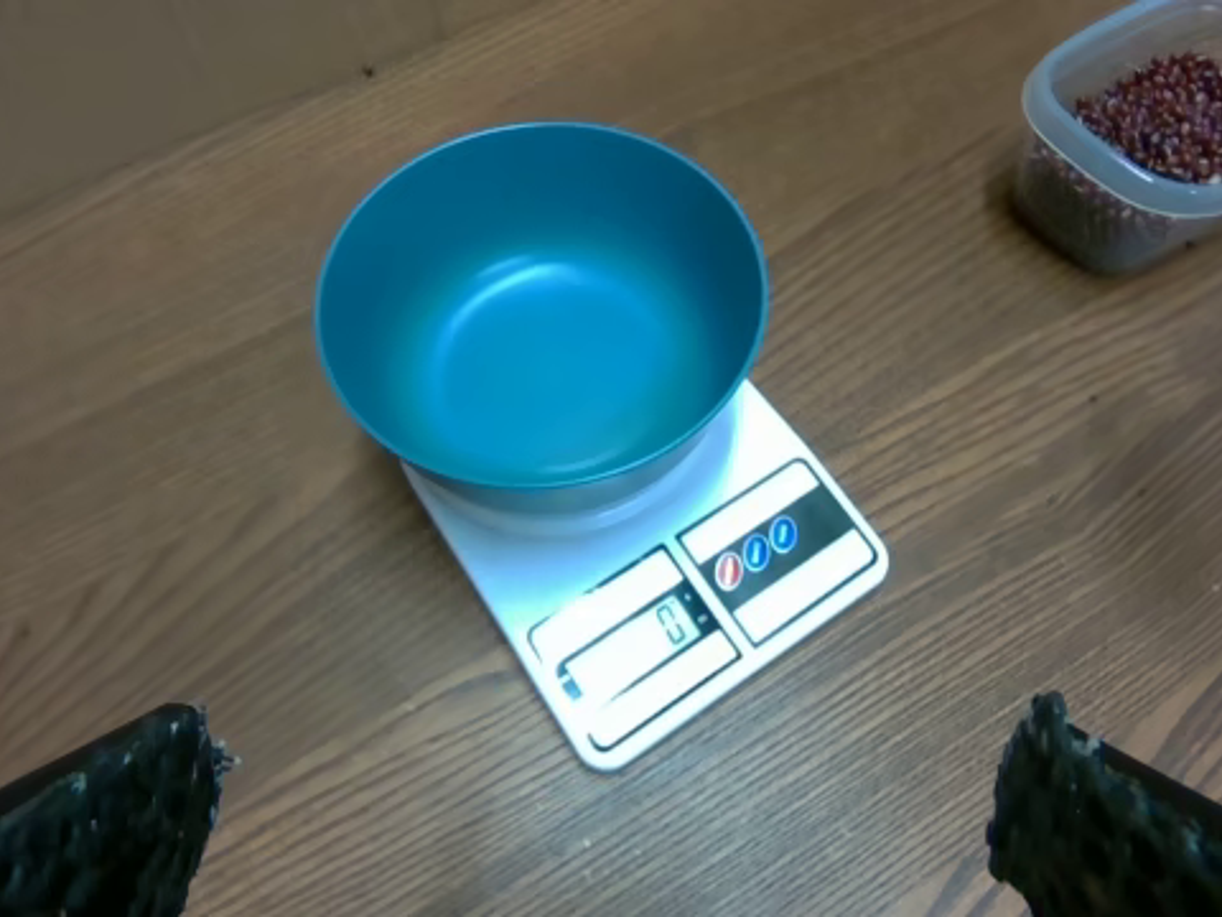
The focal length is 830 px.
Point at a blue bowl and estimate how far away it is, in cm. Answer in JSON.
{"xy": [546, 289], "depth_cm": 37.8}
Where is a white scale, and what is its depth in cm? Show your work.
Position in the image: (653, 594)
Endpoints: (500, 627), (800, 438)
Span in pixels = √((800 - 500)² + (627 - 438)²) = 355 px
Physical span ≈ 15.2 cm
Depth = focal length × physical span / span in pixels = 830 × 15.2 / 355 = 35.5 cm
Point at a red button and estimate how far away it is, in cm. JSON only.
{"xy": [726, 571], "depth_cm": 34.2}
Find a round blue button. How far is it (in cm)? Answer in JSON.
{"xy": [782, 533], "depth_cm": 34.9}
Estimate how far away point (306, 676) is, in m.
0.34
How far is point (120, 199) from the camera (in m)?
0.47
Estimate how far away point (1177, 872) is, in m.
0.07
